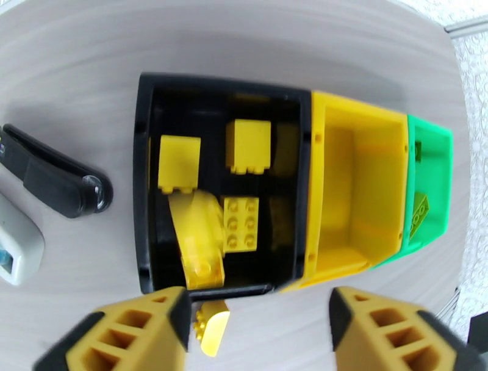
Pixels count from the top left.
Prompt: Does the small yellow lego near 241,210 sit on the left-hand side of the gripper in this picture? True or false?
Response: True

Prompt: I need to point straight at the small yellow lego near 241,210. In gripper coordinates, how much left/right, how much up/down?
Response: Left 11mm and down 42mm

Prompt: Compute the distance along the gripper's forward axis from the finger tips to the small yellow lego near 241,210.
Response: 129mm

